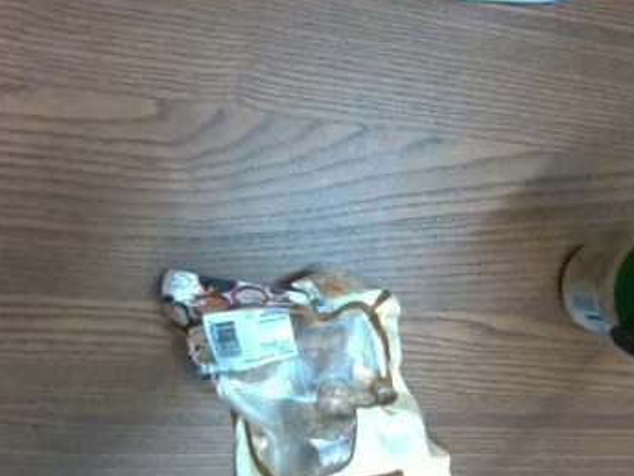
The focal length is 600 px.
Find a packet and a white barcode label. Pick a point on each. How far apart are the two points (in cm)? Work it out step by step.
Packet: at (341, 467), depth ≈ 36.9 cm
White barcode label: at (251, 334), depth ≈ 34.7 cm
Difference in the image plane ≈ 9.7 cm
Depth difference = 36.9 - 34.7 = 2.2 cm
Total distance = sqrt(difference in the image plane^2 + depth difference^2) = sqrt(9.7^2 + 2.2^2) = 9.9 cm
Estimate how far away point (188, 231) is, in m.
0.37
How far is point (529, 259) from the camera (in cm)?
43.3
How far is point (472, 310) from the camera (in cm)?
42.6
